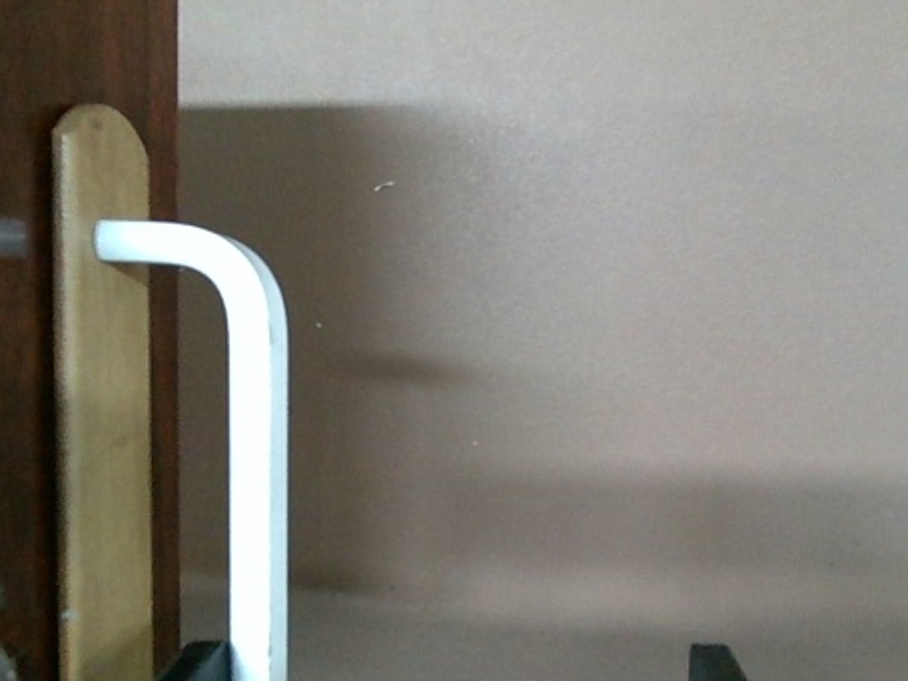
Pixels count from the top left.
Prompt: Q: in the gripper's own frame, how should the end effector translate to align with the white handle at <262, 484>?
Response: left by 0.04 m; up by 0.04 m

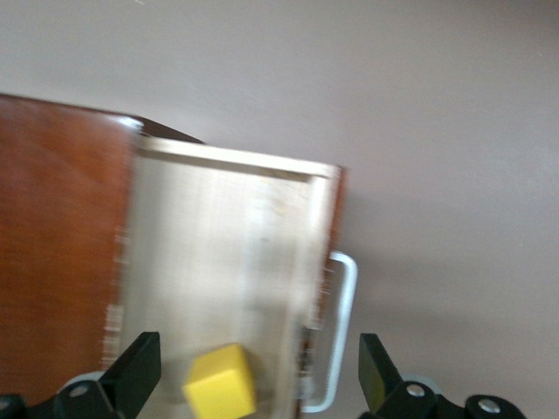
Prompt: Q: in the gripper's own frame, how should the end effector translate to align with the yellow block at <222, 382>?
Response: left by 0.05 m; down by 0.11 m

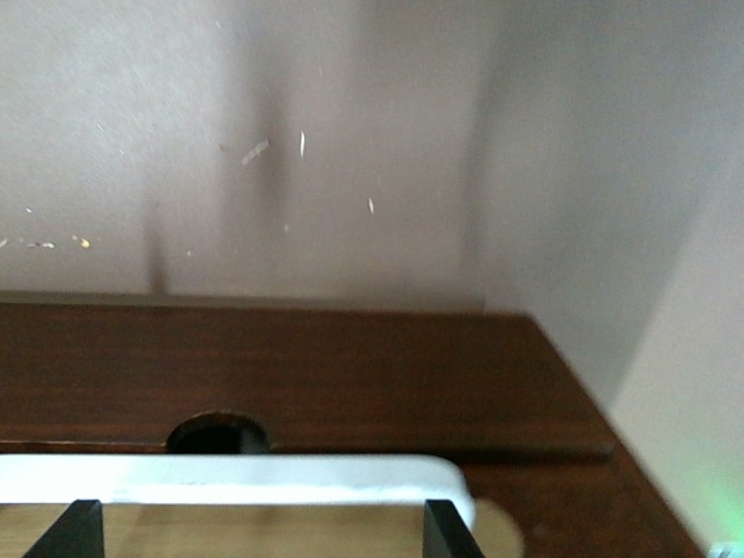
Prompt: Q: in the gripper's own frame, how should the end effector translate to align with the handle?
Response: left by 0.02 m; up by 0.01 m

